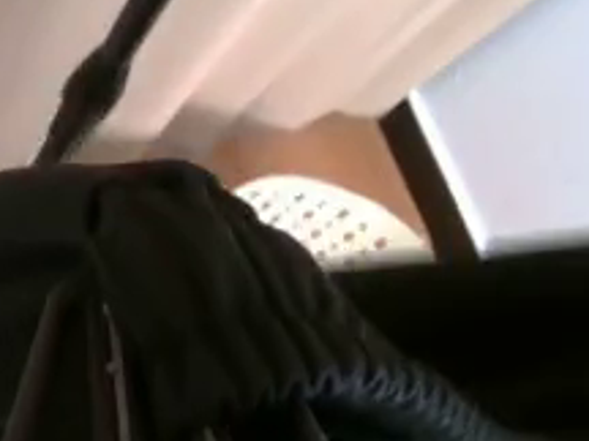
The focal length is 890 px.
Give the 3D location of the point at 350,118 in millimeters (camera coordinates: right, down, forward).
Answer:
(96, -190, 1797)

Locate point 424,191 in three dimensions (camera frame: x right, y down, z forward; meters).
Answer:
(0.227, -0.048, 1.756)

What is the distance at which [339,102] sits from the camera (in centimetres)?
168.5

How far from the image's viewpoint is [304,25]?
4.120 feet

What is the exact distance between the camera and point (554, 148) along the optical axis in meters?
1.538

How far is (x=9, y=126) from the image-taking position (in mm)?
1108

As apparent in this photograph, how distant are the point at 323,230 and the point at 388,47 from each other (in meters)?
0.326

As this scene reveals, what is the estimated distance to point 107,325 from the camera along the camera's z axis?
114 mm

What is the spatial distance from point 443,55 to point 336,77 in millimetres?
190

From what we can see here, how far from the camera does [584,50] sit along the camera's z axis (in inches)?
57.64

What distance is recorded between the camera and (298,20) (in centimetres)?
122.8

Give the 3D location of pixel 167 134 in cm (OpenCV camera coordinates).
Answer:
(-20.5, -14.0, 146.6)

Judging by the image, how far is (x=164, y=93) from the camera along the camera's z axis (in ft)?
3.907

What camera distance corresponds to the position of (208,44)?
108.9cm
